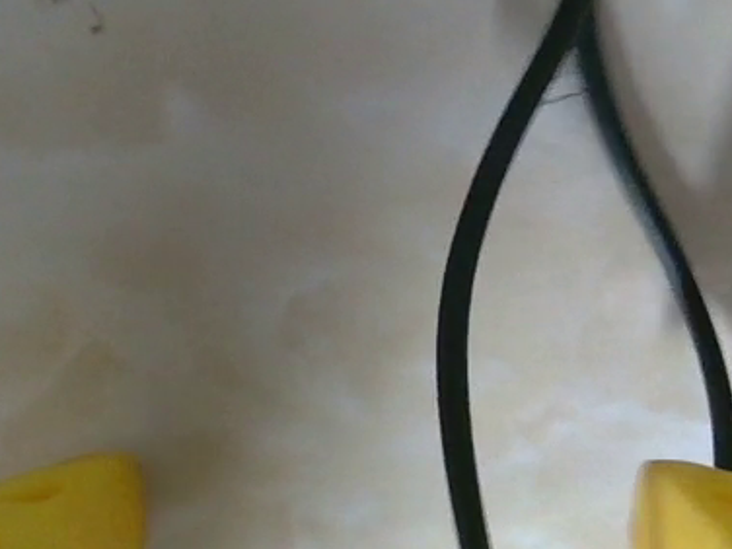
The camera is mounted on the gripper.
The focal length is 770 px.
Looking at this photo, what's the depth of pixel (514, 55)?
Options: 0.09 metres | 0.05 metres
0.09 metres
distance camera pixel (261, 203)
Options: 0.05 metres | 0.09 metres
0.09 metres
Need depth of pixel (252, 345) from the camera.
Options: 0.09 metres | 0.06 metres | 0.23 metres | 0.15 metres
0.09 metres
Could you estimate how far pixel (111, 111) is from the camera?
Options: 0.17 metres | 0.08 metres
0.08 metres
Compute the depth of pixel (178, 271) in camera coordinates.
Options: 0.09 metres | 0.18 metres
0.09 metres
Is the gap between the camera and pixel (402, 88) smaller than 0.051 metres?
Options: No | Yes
No
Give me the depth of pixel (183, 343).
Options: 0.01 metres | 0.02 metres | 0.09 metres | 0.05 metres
0.09 metres
